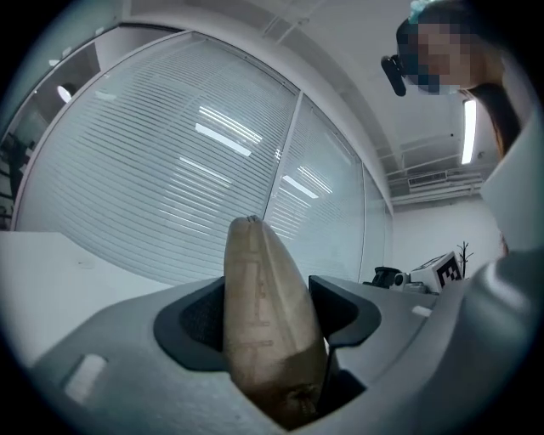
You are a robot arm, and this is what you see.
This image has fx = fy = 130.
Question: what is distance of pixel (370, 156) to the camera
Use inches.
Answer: 62 in

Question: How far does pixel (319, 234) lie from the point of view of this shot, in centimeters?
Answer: 68 cm

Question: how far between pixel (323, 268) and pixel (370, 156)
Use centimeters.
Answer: 192 cm

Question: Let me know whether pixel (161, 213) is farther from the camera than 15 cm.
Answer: Yes

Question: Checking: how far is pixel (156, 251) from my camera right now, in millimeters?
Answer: 294 mm

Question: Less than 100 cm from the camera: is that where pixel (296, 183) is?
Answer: Yes

